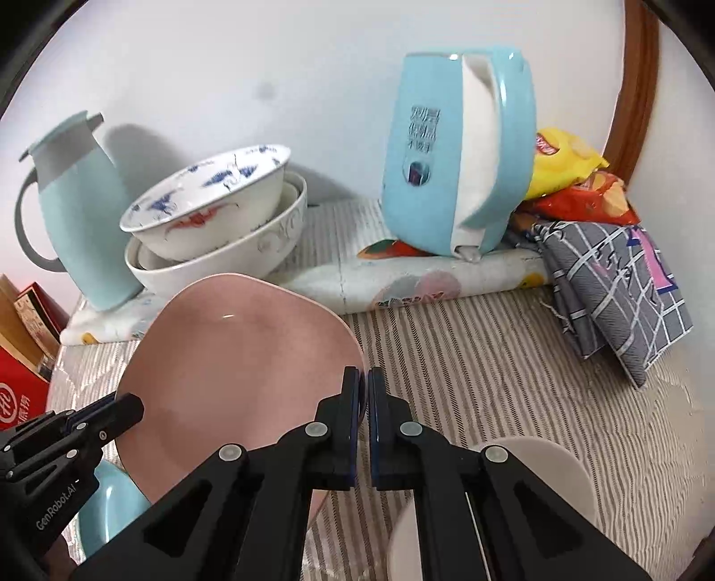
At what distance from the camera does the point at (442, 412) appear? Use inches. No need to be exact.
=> Depth: 7 inches.
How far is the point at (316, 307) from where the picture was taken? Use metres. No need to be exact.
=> 0.14 metres, roughly.
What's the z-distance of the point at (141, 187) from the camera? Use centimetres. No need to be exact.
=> Around 26 centimetres.
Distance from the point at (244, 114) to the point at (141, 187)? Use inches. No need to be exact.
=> Close to 7 inches.
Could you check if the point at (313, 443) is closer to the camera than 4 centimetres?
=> no
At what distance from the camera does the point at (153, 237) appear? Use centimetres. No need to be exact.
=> The depth is 16 centimetres.
